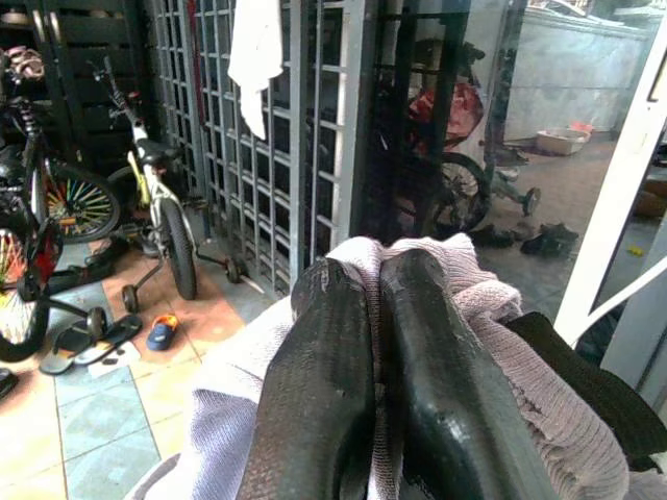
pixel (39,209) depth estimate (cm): 130.8
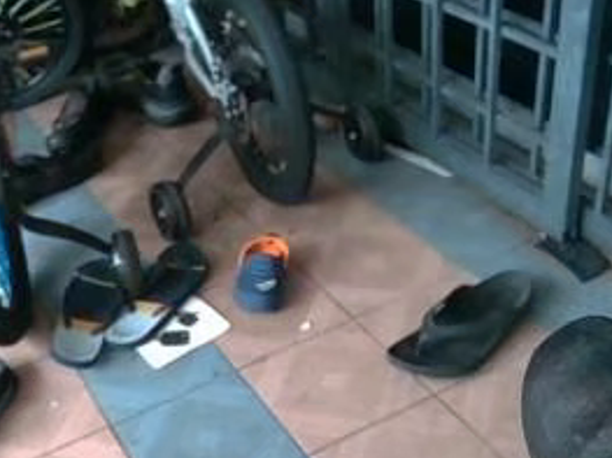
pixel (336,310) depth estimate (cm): 129.2
